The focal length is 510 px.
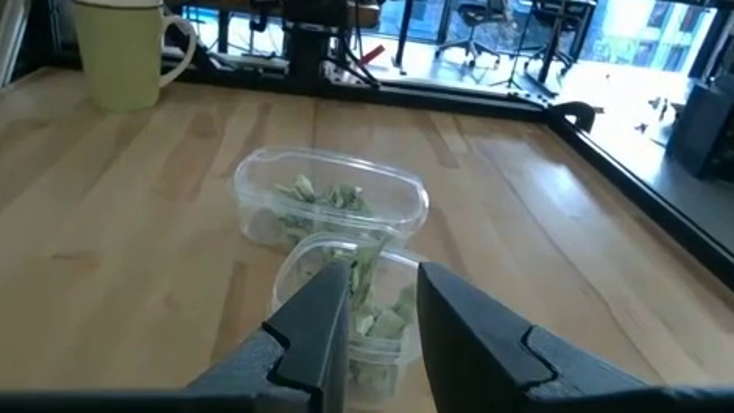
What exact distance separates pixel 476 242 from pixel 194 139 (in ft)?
1.02

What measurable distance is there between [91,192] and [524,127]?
57.3 cm

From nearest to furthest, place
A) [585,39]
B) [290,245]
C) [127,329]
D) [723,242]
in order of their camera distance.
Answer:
[127,329] → [290,245] → [723,242] → [585,39]

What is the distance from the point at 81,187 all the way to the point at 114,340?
18.8cm

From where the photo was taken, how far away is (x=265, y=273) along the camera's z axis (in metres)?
0.35

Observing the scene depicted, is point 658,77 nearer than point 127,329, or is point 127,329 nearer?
point 127,329

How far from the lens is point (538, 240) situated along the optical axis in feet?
1.49

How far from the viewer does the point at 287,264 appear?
277 mm

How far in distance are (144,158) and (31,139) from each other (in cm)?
11.3

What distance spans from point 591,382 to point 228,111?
24.02 inches

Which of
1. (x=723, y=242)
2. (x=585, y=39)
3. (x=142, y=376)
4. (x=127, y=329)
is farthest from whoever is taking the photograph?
(x=585, y=39)

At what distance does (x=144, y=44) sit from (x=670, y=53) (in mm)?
4847

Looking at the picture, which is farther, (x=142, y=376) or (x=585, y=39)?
(x=585, y=39)

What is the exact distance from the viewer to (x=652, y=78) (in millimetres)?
4356

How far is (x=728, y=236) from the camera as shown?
2543mm

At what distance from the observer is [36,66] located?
66.1 centimetres

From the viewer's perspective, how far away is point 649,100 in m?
4.03

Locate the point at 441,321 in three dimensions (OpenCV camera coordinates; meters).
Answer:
(0.013, 0.021, 0.092)

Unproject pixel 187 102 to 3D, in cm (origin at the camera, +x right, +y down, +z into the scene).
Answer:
(-22.5, -13.1, 62.9)

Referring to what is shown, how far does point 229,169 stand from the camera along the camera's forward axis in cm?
48.3

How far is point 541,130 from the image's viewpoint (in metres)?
0.75

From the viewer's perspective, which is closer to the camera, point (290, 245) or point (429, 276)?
point (429, 276)

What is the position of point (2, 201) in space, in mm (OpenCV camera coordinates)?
(-279, -4, 376)
